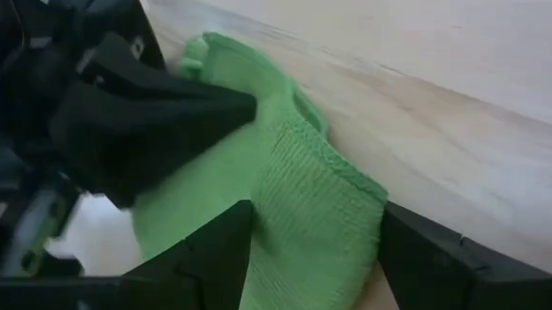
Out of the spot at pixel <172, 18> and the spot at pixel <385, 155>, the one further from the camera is the spot at pixel <172, 18>.
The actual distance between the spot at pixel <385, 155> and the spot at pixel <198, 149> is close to 8.1 cm.
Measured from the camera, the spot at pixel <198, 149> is 14.1 cm away.
